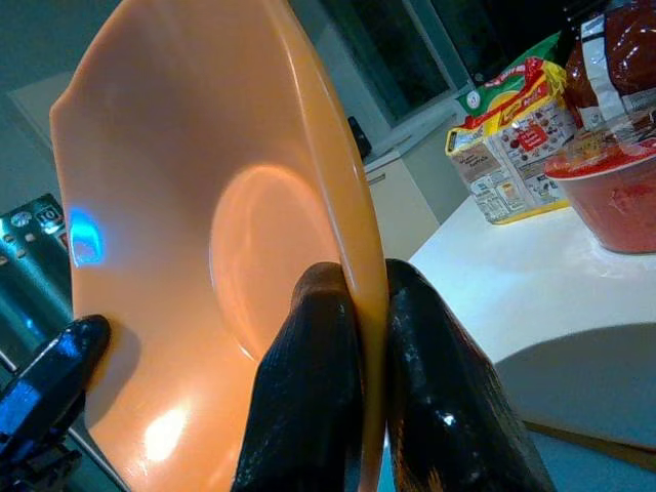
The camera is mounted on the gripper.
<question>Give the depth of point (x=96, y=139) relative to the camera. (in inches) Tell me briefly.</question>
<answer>The range from the camera to point (x=96, y=139) is 7in.</answer>
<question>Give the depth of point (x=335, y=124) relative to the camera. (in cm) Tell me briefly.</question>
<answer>In this image, the depth of point (x=335, y=124) is roughly 7cm.</answer>
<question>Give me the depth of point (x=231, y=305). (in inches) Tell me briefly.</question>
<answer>The camera sees point (x=231, y=305) at a depth of 8in.</answer>
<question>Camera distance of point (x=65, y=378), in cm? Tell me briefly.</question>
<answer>Looking through the camera, point (x=65, y=378) is about 19cm away.</answer>
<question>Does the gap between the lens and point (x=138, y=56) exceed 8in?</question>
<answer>No.</answer>
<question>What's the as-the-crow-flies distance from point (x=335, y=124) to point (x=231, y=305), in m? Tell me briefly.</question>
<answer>distance from point (x=335, y=124) to point (x=231, y=305) is roughly 0.14m</answer>
